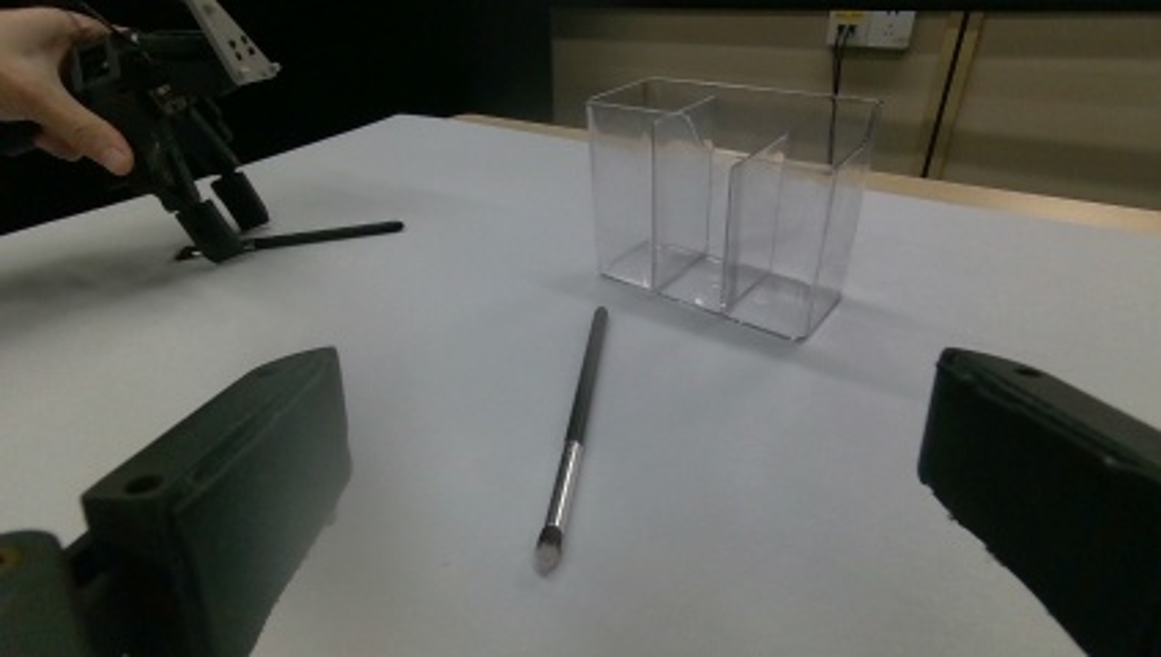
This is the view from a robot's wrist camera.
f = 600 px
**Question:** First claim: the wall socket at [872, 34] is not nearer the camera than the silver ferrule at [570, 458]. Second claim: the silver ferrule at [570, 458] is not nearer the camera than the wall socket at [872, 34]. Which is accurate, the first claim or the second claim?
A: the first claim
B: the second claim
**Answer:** A

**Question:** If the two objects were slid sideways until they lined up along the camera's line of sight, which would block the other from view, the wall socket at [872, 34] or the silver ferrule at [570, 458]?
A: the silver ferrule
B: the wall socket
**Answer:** A

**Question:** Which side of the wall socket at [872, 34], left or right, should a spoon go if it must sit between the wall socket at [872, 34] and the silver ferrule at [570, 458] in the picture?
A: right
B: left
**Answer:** B

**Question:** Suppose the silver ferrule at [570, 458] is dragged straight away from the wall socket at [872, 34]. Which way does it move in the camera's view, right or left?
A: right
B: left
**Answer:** B

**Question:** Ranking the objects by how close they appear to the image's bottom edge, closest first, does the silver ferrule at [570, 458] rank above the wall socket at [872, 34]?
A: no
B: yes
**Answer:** B

